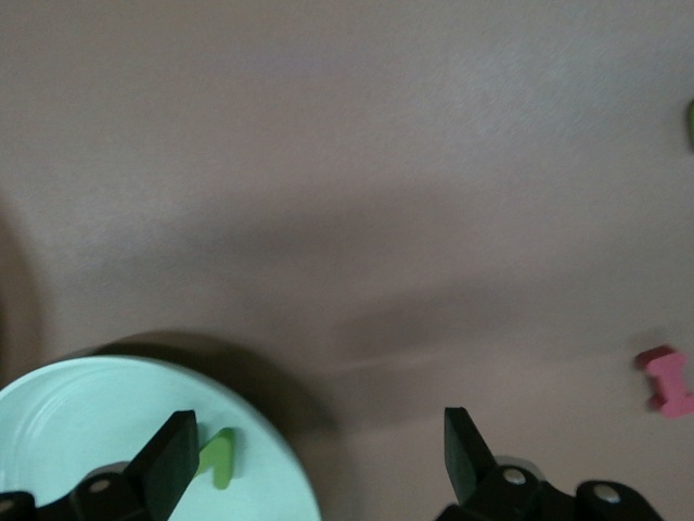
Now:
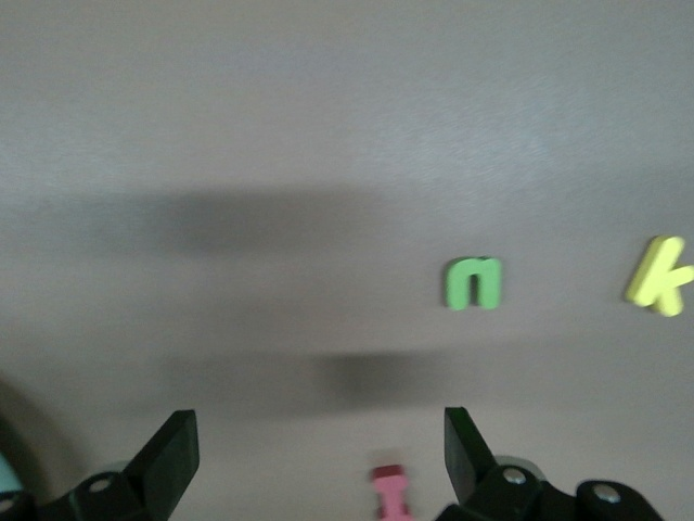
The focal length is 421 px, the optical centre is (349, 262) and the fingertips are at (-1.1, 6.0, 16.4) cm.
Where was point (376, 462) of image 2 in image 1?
[639, 347]
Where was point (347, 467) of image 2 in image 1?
[607, 359]
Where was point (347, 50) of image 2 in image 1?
out of view
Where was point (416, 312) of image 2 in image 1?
[663, 169]
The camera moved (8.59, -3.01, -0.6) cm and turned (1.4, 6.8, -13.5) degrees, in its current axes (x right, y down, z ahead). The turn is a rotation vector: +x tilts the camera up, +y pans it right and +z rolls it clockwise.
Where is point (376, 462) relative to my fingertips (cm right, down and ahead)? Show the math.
In image 1: (639, 347)
Lens distortion: small
Without the rotation = (639, 347) rotated by (-1.4, -6.8, 13.5) degrees = (546, 408)
Shift in x = 546 - 376 = 170 px
Pixels from centre = 546 - 349 = 197 px
Depth = (focal length · move right - pixels from centre · move ahead) / shift = (421 · 8.59 - 197 · (-0.6)) / 170 = (3616.39 - (-118.2)) / 170 = 3734.59 / 170 = 22.0 cm
Right of the camera ≈ 1.5 cm
Down from the camera ≈ 10.6 cm
Offset = (right, down, depth) - fingertips = (1.5, 10.6, 22.0) - (-1.1, 6.0, 16.4) = (2.6, 4.6, 5.6) cm
Is that point where the fingertips would close? no
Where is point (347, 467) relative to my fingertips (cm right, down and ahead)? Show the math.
In image 1: (607, 359)
Lens distortion: small
Without the rotation = (607, 359) rotated by (-1.4, -6.8, 13.5) degrees = (516, 413)
Shift in x = 516 - 347 = 169 px
Pixels from centre = 516 - 349 = 167 px
Depth = (focal length · move right - pixels from centre · move ahead) / shift = (421 · 8.59 - 167 · (-0.6)) / 169 = (3616.39 - (-100.2)) / 169 = 3716.59 / 169 = 22.0 cm
Right of the camera = (x - centre x) · depth / focal length = (347 - 349) · 22.0 / 421 = -0.1 cm
Down from the camera = (y - centre y) · depth / focal length = (467 - 262) · 22.0 / 421 = 10.7 cm
Offset = (right, down, depth) - fingertips = (-0.1, 10.7, 22.0) - (-1.1, 6.0, 16.4) = (1.0, 4.7, 5.6) cm
Is that point where the fingertips would close? no
